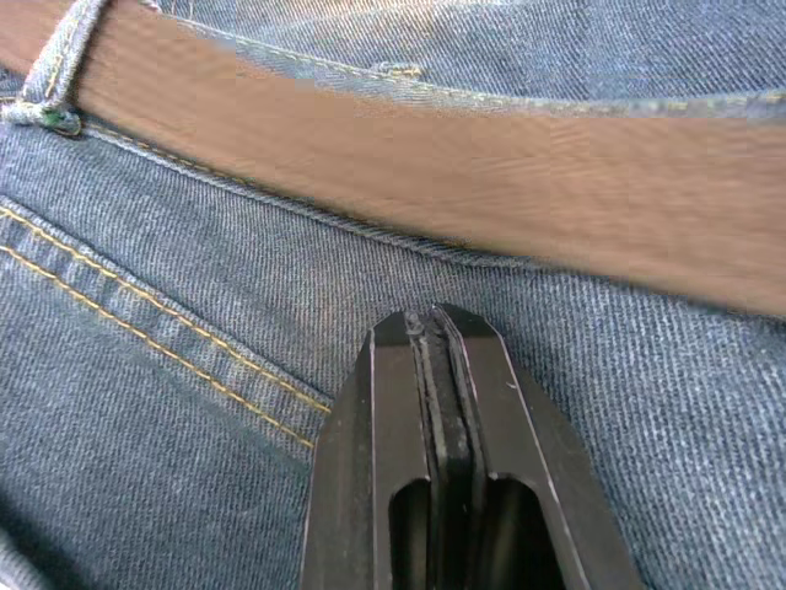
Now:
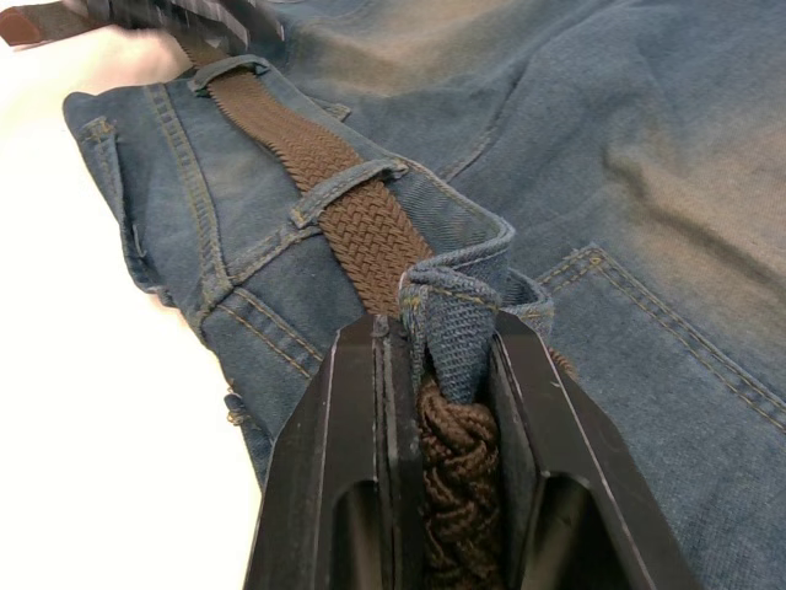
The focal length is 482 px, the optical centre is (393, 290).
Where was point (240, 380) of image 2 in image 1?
moved
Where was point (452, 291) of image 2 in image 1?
moved
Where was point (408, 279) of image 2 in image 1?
moved
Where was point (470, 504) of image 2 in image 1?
moved
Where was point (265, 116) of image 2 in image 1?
out of view
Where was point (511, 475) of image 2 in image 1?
on the gripper
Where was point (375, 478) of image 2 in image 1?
on the gripper
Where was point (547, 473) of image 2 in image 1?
on the gripper
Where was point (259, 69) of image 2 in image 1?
out of view
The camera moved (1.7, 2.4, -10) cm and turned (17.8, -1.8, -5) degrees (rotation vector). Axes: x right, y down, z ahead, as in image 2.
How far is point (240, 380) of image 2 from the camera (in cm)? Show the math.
Match in image 1: it moved, so can't triangulate
Depth ≈ 13.1 cm
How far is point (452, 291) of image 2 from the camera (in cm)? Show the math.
Match in image 1: it moved, so can't triangulate
Depth ≈ 7.6 cm
